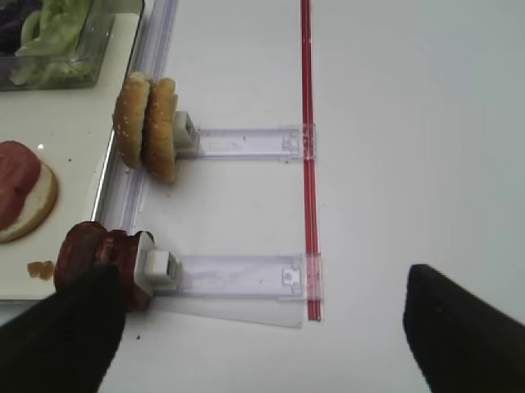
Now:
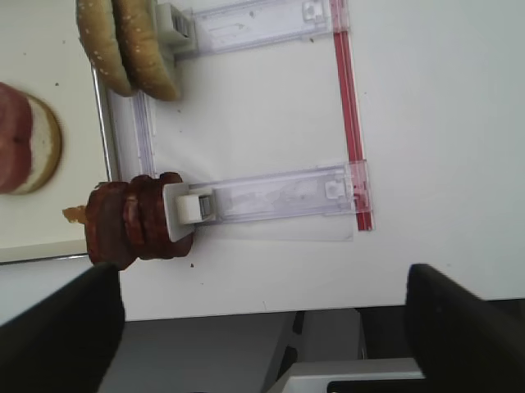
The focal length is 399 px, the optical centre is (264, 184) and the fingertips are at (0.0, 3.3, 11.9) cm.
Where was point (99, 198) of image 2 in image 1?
[82, 228]
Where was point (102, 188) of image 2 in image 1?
[86, 224]
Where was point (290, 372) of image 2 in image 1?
out of view
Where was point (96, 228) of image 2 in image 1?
[71, 249]
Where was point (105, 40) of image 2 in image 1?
[136, 111]
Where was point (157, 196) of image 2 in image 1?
[132, 242]
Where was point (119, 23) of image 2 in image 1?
[149, 105]
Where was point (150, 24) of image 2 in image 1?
[171, 113]
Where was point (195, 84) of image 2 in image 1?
[188, 178]
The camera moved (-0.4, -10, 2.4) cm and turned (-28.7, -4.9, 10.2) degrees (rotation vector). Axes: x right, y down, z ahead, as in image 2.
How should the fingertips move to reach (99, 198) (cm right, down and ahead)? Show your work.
Same point in image 1: (82, 228)
Lens distortion: small
With the camera's turn undone = (82, 228) rotated by (28.7, 4.9, -10.2) degrees = (106, 53)
Disparity in y = 53 − 198 = -145 px
Pixels from centre = 53 − 184 = -131 px
Depth = (focal length × move down − pixels from centre × move ahead) / disparity = (399 × (-10) − (-131) × 2.4) / (-145) = (-3990 − (-314.4)) / (-145) = -3675.6 / (-145) = 25.3 cm
Right of the camera = (x − centre x) × depth / focal length = (99 − 264) × 25.3 / 399 = -10.5 cm
Down from the camera = (y − centre y) × depth / focal length = (198 − 184) × 25.3 / 399 = 0.9 cm
From the fingertips = (right, down, depth) − fingertips = (-10.5, 0.9, 25.3) − (0.0, 3.3, 11.9) = (-10.5, -2.4, 13.4) cm
Would the fingertips close on that exact spot? no
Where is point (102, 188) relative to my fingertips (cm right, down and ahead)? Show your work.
Same point in image 1: (86, 224)
Lens distortion: small
With the camera's turn undone = (86, 224) rotated by (28.7, 4.9, -10.2) degrees = (109, 48)
Disparity in y = 48 − 188 = -140 px
Pixels from centre = 48 − 184 = -136 px
Depth = (focal length × move down − pixels from centre × move ahead) / disparity = (399 × (-10) − (-136) × 2.4) / (-140) = (-3990 − (-326.4)) / (-140) = -3663.6 / (-140) = 26.2 cm
Right of the camera = (x − centre x) × depth / focal length = (102 − 264) × 26.2 / 399 = -10.6 cm
Down from the camera = (y − centre y) × depth / focal length = (188 − 184) × 26.2 / 399 = 0.3 cm
From the fingertips = (right, down, depth) − fingertips = (-10.6, 0.3, 26.2) − (0.0, 3.3, 11.9) = (-10.6, -3.0, 14.3) cm
Would the fingertips close on that exact spot? no
